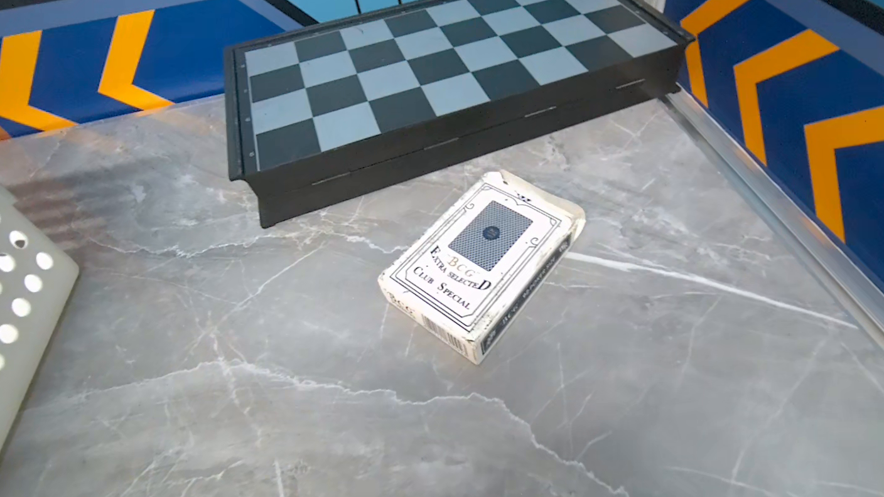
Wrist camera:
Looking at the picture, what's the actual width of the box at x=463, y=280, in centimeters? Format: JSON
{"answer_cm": 6.7}
